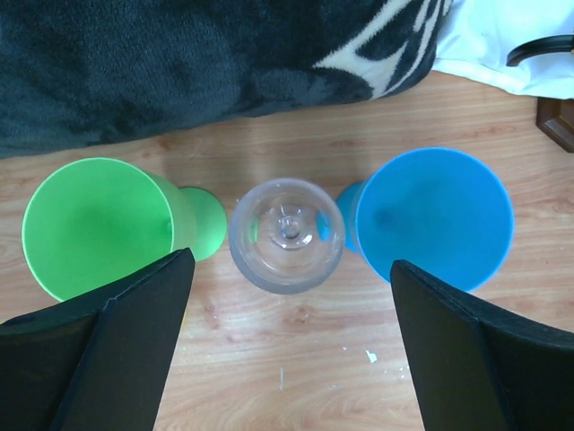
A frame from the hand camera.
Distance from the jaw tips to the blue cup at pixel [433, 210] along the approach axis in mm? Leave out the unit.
84
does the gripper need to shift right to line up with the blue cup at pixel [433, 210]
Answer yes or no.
yes
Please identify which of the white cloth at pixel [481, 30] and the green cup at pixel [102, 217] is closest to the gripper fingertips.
green cup
